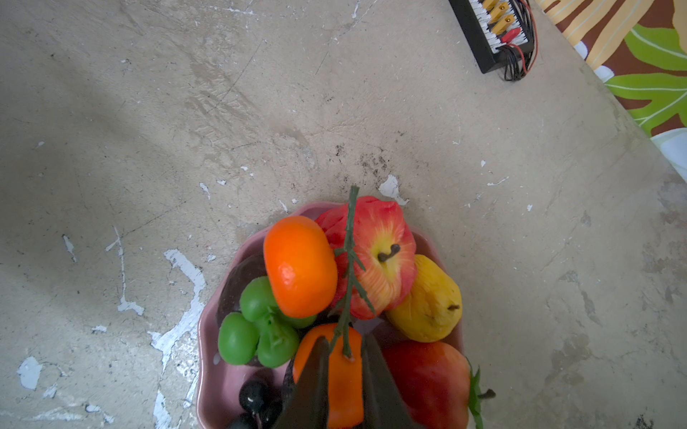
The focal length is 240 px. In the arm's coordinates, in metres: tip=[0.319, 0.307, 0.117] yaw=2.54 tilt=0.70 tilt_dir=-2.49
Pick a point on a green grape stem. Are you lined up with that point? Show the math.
Green grape stem: at (352, 259)
Going straight down, the gripper lands at: (334, 340)
Error right in the image ~ 0.009 m
Error up in the image ~ 0.034 m
Image right, in the arm's axes = (cos(yaw), sin(yaw)) = (cos(2.54), sin(2.54)) = (-0.824, 0.566)
Image up, in the arm's axes = (-sin(yaw), cos(yaw)) = (-0.566, -0.824)
Move = error right * image right + error up * image up = 0.009 * (-0.824, 0.566) + 0.034 * (-0.566, -0.824) = (-0.027, -0.023) m
New position = tip + move = (0.319, 0.307) + (-0.027, -0.023) = (0.292, 0.284) m
Distance to move = sqrt((-0.027)**2 + (-0.023)**2) = 0.035 m
Lined up (within 0.02 m)? 0.035 >= 0.02, so no
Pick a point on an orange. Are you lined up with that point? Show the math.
Orange: at (344, 382)
Going straight down, the gripper lands at: (334, 340)
Error right in the image ~ 0.003 m
Error up in the image ~ -0.015 m
Image right, in the arm's axes = (cos(yaw), sin(yaw)) = (cos(2.54), sin(2.54)) = (-0.824, 0.566)
Image up, in the arm's axes = (-sin(yaw), cos(yaw)) = (-0.566, -0.824)
Move = error right * image right + error up * image up = 0.003 * (-0.824, 0.566) + (-0.015) * (-0.566, -0.824) = (0.006, 0.014) m
New position = tip + move = (0.319, 0.307) + (0.006, 0.014) = (0.325, 0.321) m
Distance to move = sqrt(0.006**2 + 0.014**2) = 0.015 m
Lined up (within 0.02 m)? 0.015 < 0.02, so yes
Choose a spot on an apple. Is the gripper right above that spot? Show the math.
Apple: at (386, 260)
Going straight down, the gripper lands at: (334, 340)
Error right in the image ~ 0.031 m
Error up in the image ~ 0.035 m
Image right, in the arm's axes = (cos(yaw), sin(yaw)) = (cos(2.54), sin(2.54)) = (-0.824, 0.566)
Image up, in the arm's axes = (-sin(yaw), cos(yaw)) = (-0.566, -0.824)
Move = error right * image right + error up * image up = 0.031 * (-0.824, 0.566) + 0.035 * (-0.566, -0.824) = (-0.045, -0.011) m
New position = tip + move = (0.319, 0.307) + (-0.045, -0.011) = (0.274, 0.296) m
Distance to move = sqrt((-0.045)**2 + (-0.011)**2) = 0.046 m
Lined up (within 0.02 m)? 0.046 >= 0.02, so no
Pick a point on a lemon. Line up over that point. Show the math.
Lemon: at (428, 300)
Going straight down, the gripper lands at: (334, 340)
Error right in the image ~ 0.066 m
Error up in the image ~ 0.011 m
Image right, in the arm's axes = (cos(yaw), sin(yaw)) = (cos(2.54), sin(2.54)) = (-0.824, 0.566)
Image up, in the arm's axes = (-sin(yaw), cos(yaw)) = (-0.566, -0.824)
Move = error right * image right + error up * image up = 0.066 * (-0.824, 0.566) + 0.011 * (-0.566, -0.824) = (-0.061, 0.028) m
New position = tip + move = (0.319, 0.307) + (-0.061, 0.028) = (0.258, 0.335) m
Distance to move = sqrt((-0.061)**2 + 0.028**2) = 0.067 m
Lined up already (within 0.02 m)? 0.067 >= 0.02, so no
